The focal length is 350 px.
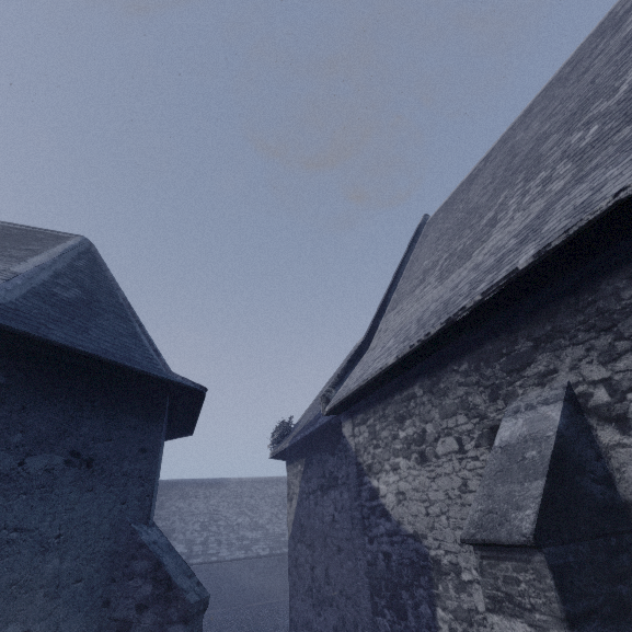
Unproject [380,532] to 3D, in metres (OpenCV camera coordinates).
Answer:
(1.04, 3.46, 5.52)

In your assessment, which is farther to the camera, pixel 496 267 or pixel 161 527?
pixel 161 527

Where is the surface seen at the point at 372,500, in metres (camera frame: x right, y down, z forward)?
(0.97, 3.10, 5.84)

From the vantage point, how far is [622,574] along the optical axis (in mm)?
2367

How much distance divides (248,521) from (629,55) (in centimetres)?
3402

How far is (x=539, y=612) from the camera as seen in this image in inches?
86.0

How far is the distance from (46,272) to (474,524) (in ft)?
25.2

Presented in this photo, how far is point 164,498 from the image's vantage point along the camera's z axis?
99.2 ft

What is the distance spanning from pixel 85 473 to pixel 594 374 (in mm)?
6321

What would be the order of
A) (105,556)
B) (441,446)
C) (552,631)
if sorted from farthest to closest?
(105,556) → (441,446) → (552,631)

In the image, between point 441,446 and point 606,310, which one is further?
point 441,446

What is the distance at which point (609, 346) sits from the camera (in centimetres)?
288

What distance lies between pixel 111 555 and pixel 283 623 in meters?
18.4

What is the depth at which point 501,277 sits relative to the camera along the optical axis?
347 cm

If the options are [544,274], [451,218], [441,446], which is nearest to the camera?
[544,274]

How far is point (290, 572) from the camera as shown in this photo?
1058 cm

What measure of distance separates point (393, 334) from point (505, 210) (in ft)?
9.08

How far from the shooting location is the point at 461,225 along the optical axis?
742 cm

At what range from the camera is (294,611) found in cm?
994

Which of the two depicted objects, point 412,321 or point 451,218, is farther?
point 451,218

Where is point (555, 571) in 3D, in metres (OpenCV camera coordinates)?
(1.53, 1.63, 2.20)

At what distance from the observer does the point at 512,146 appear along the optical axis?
24.7 ft

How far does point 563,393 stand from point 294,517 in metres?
10.1
